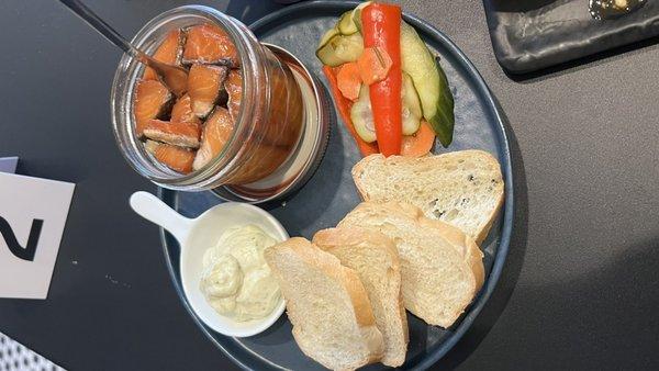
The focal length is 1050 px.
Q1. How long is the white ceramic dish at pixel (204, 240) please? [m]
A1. 0.122 m

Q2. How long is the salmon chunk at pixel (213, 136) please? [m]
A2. 0.040 m

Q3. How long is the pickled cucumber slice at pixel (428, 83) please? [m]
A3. 0.082 m

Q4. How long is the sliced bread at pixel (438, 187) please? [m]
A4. 0.097 m

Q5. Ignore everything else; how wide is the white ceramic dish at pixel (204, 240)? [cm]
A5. 7.1 cm

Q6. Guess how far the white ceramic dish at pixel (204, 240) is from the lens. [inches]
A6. 28.1 in

